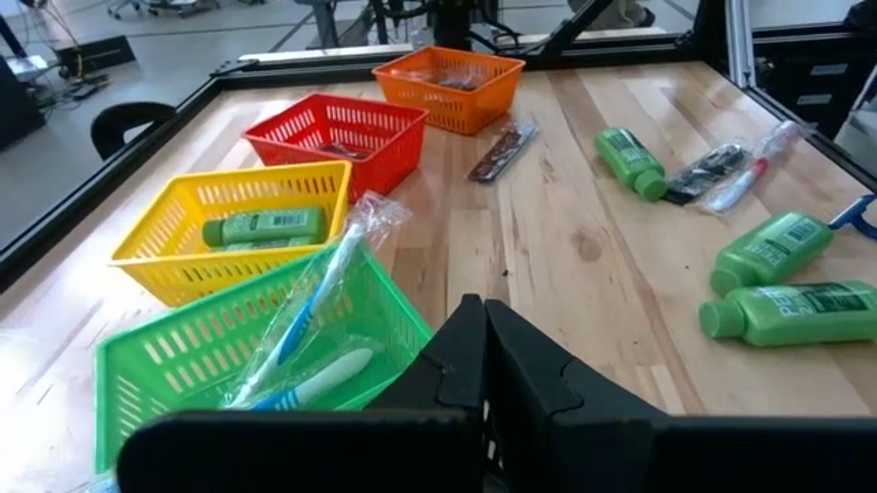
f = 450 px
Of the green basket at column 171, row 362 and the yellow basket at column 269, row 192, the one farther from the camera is the yellow basket.
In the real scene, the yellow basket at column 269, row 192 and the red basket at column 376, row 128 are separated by 16.4 centimetres, point to point.
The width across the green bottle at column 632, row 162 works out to 4.0 centimetres.
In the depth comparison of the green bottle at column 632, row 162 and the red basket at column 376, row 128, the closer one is the green bottle.
